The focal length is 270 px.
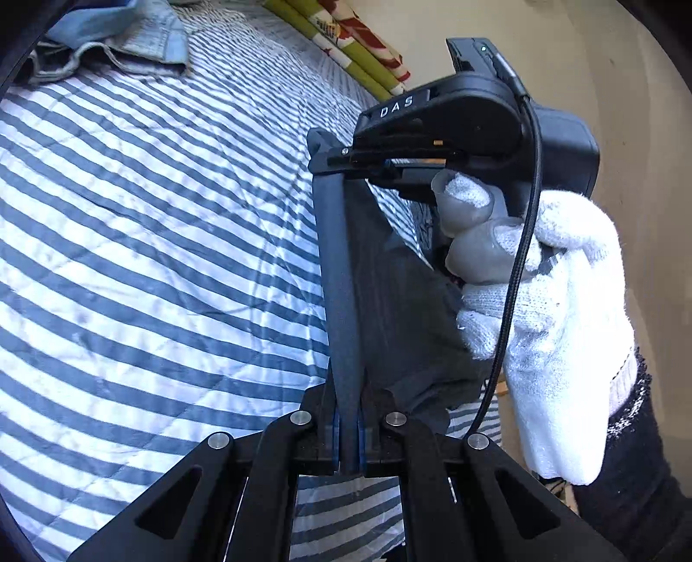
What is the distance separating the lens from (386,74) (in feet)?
3.617

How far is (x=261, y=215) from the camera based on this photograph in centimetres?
21.5

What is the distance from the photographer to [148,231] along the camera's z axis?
0.436 ft

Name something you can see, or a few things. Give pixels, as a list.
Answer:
- striped bed [152,260]
- dark pants [389,294]

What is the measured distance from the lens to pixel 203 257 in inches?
6.42

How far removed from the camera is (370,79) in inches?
43.71
